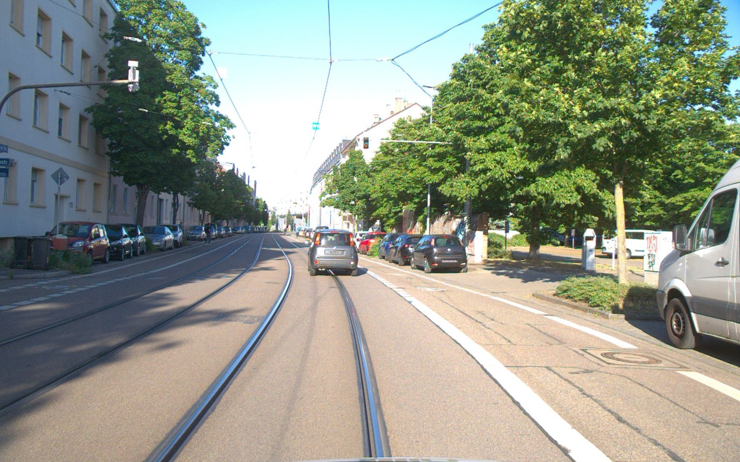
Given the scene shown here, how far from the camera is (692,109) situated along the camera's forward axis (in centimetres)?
1214

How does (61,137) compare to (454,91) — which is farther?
(61,137)

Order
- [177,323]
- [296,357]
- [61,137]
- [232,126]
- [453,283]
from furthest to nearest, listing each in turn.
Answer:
[232,126]
[61,137]
[453,283]
[177,323]
[296,357]

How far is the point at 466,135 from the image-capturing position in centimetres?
2830

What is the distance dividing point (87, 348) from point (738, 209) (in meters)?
8.09

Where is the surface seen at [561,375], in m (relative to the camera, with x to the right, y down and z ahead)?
(1.99, 1.52, 6.70)

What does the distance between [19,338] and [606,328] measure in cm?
875

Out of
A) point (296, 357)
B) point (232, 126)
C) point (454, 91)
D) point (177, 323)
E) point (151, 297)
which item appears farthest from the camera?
point (232, 126)

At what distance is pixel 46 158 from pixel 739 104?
26192 mm

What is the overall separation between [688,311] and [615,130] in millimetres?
5743

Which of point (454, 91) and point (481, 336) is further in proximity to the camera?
point (454, 91)

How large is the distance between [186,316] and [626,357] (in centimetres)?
698

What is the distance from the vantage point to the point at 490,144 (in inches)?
1011

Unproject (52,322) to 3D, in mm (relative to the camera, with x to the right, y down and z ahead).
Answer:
(-4948, 1389, 9511)

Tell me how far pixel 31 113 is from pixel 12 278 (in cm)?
1188

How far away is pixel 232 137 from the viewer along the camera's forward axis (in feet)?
118

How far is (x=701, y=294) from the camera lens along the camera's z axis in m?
8.24

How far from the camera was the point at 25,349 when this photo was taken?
24.9ft

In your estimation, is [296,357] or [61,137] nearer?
[296,357]

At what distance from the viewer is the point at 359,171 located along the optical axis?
5202 centimetres

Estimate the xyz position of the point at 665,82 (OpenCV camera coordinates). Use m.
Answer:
(5.09, -2.44, 10.96)

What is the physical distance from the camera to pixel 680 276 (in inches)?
348

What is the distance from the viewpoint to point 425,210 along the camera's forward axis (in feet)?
136
